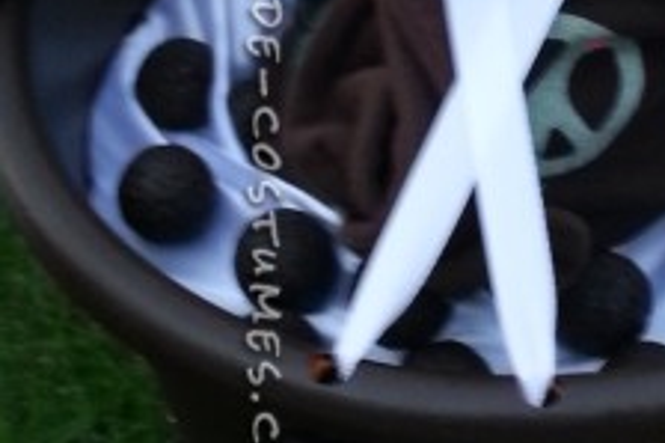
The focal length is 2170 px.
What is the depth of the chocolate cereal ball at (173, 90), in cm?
168.5
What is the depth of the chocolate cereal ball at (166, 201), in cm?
153.5
